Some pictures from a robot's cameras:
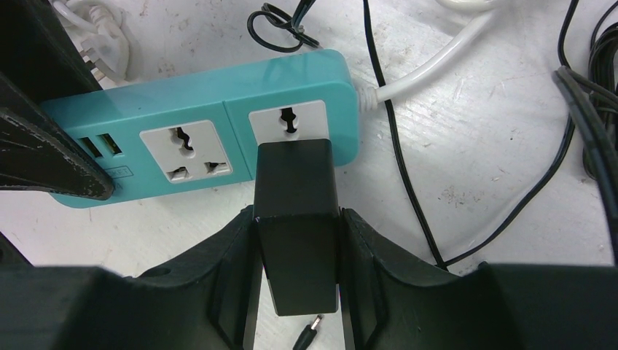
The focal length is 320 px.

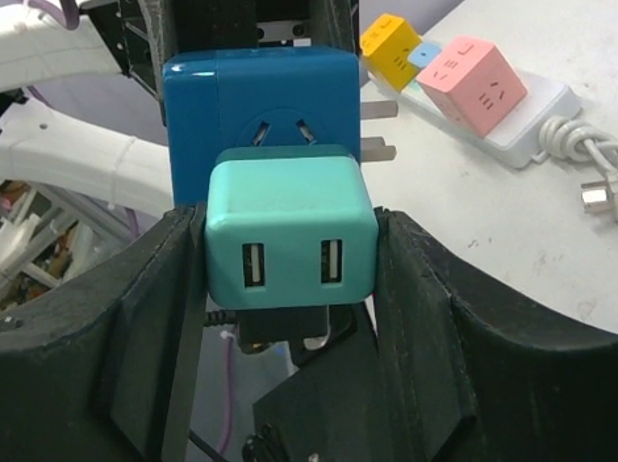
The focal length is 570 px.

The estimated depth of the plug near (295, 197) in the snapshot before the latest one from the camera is 116 mm.
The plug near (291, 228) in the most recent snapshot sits 127 mm from the camera.
